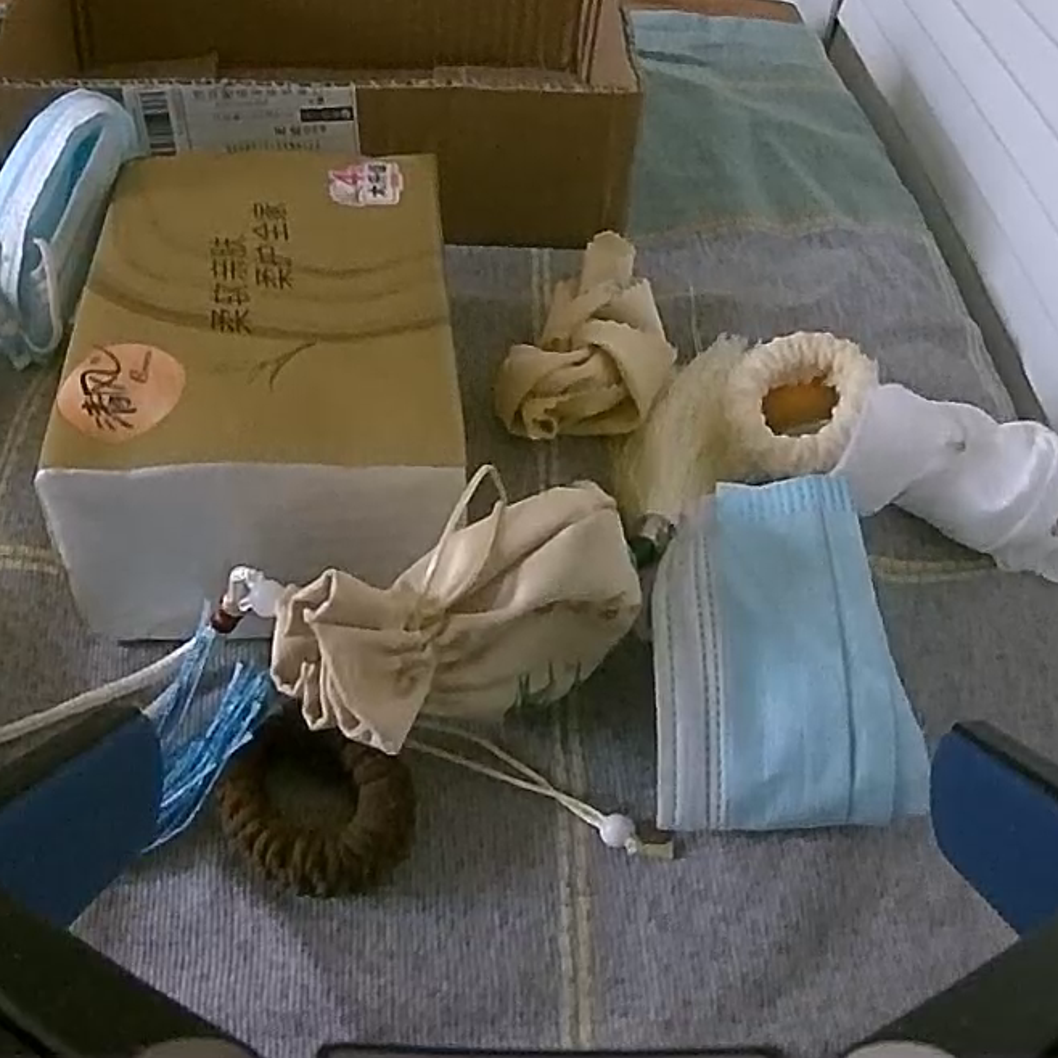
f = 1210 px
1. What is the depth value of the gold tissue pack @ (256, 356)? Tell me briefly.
The gold tissue pack @ (256, 356) sits 0.270m from the camera.
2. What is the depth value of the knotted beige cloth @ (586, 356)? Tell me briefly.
The knotted beige cloth @ (586, 356) sits 0.329m from the camera.
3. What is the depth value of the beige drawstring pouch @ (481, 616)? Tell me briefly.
The beige drawstring pouch @ (481, 616) sits 0.234m from the camera.
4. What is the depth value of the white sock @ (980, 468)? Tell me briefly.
The white sock @ (980, 468) sits 0.308m from the camera.
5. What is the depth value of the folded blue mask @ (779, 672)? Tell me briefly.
The folded blue mask @ (779, 672) sits 0.253m from the camera.
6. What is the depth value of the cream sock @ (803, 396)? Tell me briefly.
The cream sock @ (803, 396) sits 0.336m from the camera.
